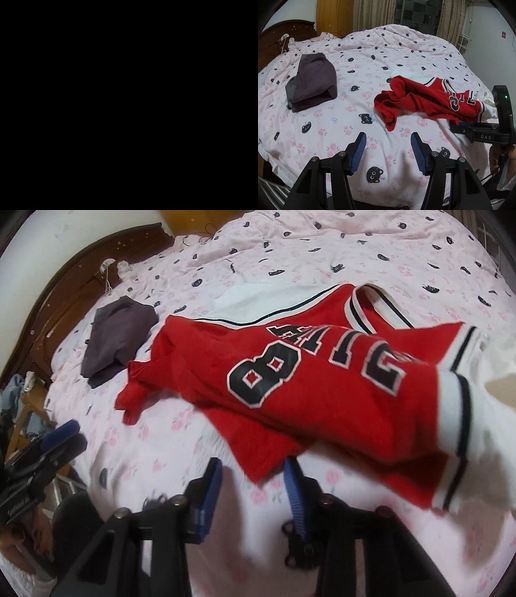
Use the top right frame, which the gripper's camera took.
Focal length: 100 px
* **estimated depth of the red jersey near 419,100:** 20.5 cm
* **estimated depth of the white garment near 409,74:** 38.2 cm
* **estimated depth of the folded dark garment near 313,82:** 20.1 cm
